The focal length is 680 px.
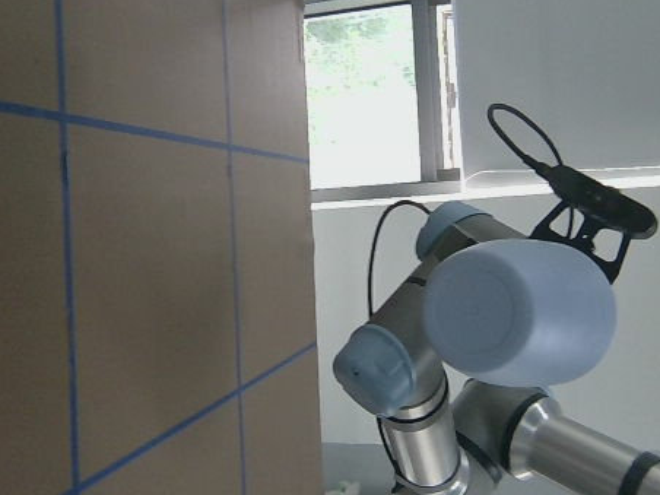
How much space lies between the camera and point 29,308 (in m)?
0.677

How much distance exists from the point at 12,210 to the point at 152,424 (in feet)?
1.144

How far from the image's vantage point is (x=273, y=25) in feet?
4.286

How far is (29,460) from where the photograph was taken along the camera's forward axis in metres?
0.675

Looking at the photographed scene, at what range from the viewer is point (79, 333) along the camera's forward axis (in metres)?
0.747

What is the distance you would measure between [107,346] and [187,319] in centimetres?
18.4

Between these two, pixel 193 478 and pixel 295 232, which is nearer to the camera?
pixel 193 478

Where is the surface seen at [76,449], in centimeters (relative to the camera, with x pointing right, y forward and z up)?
(-26.7, 73.9, -21.2)

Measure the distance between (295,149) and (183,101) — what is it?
457mm

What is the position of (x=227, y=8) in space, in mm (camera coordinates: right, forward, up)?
(-169, 1110, 395)

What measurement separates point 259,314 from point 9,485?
1.930ft

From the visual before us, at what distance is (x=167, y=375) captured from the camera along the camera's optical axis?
0.914m

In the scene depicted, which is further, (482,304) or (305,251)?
(305,251)

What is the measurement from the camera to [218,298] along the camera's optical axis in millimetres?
1061

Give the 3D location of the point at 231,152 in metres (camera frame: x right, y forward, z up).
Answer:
(-0.161, 1.111, 0.156)

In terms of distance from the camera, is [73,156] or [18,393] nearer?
[18,393]

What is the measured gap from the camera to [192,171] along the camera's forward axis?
98.8 cm

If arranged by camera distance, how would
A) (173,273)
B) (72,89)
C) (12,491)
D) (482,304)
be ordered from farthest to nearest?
(173,273) → (72,89) → (12,491) → (482,304)

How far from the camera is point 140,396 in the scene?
85.4 centimetres

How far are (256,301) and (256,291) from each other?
0.018 m

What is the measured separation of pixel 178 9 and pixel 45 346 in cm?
51.5

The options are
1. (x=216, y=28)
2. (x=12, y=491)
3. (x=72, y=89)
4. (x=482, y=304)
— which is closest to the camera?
(x=482, y=304)

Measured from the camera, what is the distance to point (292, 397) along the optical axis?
1.341m
